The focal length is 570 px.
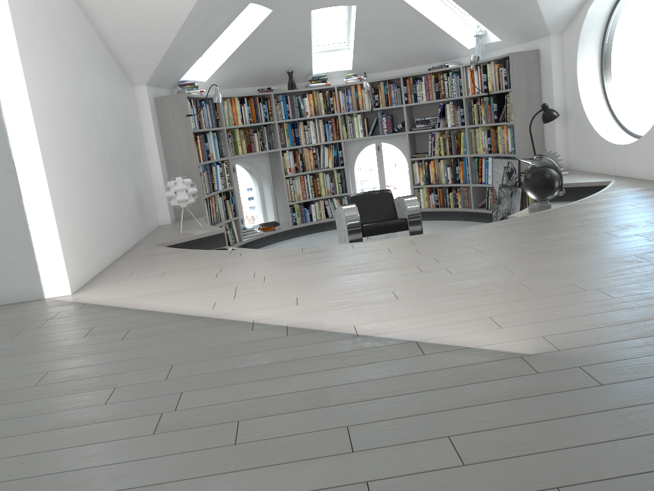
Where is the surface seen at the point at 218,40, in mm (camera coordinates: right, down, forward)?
(-1345, -2318, 6992)

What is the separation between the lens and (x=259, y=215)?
18.3m

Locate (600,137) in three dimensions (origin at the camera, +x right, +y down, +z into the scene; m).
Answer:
(2.73, -0.91, 5.66)

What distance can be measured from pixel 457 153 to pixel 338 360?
606 cm

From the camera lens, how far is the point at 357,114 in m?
8.38

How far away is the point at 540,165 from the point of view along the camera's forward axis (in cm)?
495

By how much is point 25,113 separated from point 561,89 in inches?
208

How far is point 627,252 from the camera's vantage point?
2929mm

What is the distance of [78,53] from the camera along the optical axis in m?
4.31

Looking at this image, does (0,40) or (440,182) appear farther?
(440,182)

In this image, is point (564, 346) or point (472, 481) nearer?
point (472, 481)

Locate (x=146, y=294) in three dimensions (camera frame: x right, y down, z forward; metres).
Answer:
(-1.06, 0.39, 3.33)

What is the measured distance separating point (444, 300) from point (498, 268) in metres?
0.54

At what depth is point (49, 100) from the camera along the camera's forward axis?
364 centimetres

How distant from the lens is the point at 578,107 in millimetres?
5986

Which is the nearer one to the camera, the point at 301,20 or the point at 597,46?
the point at 597,46

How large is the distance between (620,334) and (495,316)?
46 centimetres

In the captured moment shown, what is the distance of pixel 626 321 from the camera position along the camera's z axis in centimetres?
208

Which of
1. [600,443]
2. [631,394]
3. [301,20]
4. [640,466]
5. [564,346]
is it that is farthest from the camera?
[301,20]

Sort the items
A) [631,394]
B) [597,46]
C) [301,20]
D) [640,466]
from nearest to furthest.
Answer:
[640,466]
[631,394]
[597,46]
[301,20]

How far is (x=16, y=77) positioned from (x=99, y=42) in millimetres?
1749

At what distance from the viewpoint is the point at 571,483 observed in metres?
1.25

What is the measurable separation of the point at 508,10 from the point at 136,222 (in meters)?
4.39
